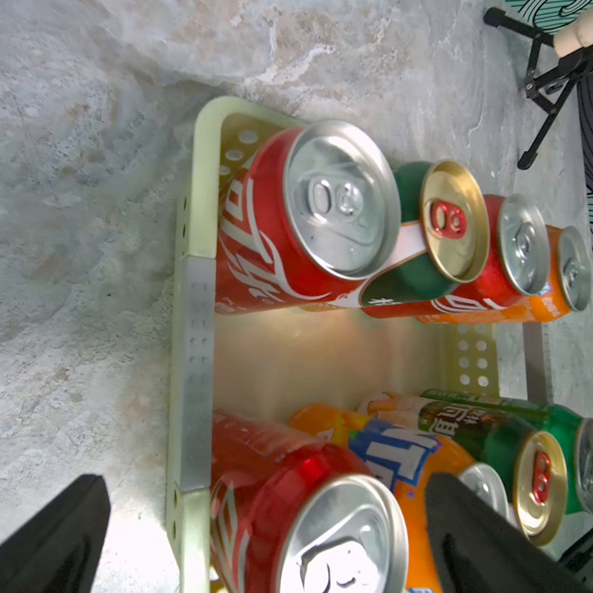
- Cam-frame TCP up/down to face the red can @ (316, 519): Down.
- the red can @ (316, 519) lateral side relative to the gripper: Right.
